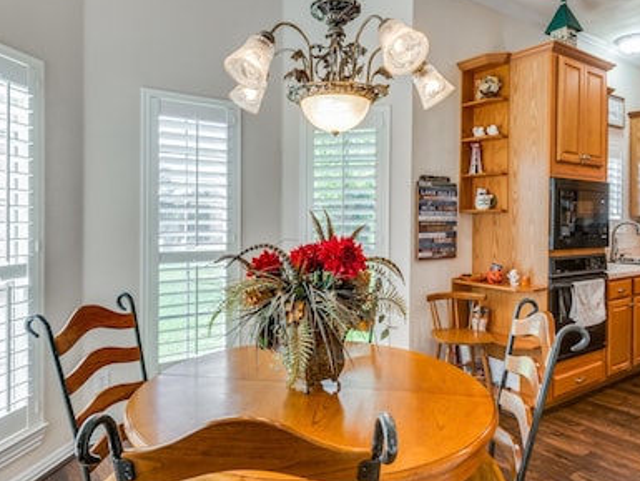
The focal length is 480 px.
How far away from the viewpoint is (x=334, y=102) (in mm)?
1757

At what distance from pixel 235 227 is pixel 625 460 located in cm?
272

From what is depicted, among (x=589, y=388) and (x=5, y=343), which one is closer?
(x=5, y=343)

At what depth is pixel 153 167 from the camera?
9.65ft

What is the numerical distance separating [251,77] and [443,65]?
83.6 inches

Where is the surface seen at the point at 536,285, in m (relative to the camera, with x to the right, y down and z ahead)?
(1.49, 0.31, 3.28)

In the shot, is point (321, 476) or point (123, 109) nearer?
point (321, 476)

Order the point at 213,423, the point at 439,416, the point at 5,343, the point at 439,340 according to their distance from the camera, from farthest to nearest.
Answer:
the point at 439,340, the point at 5,343, the point at 439,416, the point at 213,423

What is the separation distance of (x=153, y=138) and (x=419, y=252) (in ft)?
6.25

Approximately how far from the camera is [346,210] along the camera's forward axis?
3353mm

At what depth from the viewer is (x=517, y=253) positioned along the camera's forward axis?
3.45 m

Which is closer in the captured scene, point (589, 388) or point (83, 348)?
point (83, 348)

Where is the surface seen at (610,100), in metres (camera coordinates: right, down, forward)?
(2.97, -1.42, 4.83)

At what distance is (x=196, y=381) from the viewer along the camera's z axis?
5.57 ft

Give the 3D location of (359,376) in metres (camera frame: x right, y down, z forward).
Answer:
(0.15, 0.50, 1.73)

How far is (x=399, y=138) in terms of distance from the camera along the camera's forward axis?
3307 millimetres

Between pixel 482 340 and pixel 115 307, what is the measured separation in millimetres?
2358

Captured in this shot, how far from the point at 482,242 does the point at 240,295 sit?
2.63 metres

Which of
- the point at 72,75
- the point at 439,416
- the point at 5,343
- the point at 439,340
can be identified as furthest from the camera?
the point at 439,340

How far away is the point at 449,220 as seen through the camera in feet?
11.6

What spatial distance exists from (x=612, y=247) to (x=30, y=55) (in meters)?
5.25

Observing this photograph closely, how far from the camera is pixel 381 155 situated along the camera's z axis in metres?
3.32

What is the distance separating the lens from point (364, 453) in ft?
2.67
